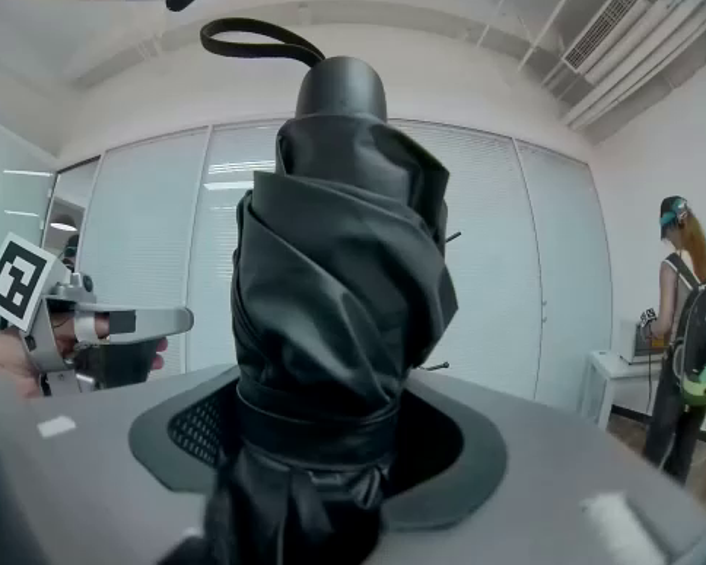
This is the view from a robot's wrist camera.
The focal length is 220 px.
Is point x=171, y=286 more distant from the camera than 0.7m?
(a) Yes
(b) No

a

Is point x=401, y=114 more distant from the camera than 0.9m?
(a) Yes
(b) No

a

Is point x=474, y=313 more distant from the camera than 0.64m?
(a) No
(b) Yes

b

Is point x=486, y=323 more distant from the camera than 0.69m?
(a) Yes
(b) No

a

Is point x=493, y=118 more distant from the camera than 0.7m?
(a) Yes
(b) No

a

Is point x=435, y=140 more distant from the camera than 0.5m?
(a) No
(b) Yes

b

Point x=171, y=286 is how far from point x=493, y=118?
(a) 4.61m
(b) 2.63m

b

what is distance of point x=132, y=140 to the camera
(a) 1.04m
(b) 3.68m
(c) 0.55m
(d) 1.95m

a

